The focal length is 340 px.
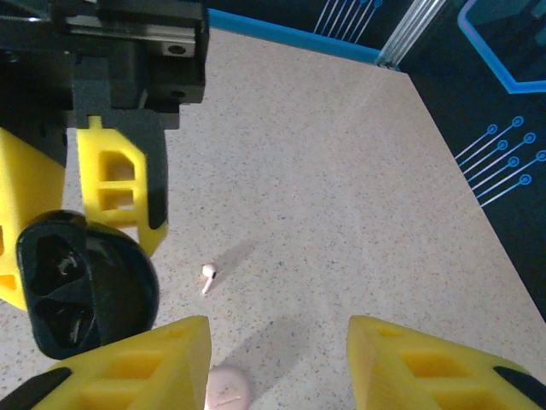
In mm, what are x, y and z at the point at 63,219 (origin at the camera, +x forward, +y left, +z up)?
(101, 65, -4)

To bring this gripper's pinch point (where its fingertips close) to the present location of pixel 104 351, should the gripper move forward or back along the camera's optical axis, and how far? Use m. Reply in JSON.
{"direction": "back", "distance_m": 0.023}

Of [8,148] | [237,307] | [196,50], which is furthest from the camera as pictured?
[237,307]

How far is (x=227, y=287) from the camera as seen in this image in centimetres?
36.4

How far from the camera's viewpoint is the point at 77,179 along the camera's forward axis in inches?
14.49

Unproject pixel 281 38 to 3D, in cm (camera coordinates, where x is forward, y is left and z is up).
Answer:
(70.4, -1.6, 35.9)

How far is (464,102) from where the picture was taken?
651mm

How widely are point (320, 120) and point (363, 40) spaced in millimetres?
352

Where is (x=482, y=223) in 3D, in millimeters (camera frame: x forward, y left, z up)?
(585, -368, -26)

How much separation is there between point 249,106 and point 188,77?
0.420 metres

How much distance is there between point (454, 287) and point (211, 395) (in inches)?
14.73

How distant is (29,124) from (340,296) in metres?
0.364

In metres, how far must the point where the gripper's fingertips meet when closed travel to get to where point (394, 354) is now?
0.035

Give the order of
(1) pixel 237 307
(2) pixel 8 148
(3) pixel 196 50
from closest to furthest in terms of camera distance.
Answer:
(2) pixel 8 148, (3) pixel 196 50, (1) pixel 237 307

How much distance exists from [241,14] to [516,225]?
0.650 m

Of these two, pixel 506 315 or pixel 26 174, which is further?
pixel 506 315

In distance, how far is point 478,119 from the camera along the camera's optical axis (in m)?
0.624

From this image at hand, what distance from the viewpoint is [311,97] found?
600 mm

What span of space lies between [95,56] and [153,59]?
2.4 cm

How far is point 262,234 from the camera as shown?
41.5cm

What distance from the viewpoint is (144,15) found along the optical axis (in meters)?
0.103

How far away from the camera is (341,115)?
60.4 cm

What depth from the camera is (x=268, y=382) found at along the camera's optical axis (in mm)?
328

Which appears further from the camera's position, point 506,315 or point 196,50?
point 506,315

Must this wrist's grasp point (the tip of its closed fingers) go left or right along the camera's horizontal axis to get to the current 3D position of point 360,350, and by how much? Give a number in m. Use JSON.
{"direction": "right", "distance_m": 0.020}

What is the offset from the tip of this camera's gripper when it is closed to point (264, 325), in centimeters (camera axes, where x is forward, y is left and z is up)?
(26.4, 1.2, -9.0)

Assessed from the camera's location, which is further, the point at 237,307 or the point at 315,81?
the point at 315,81
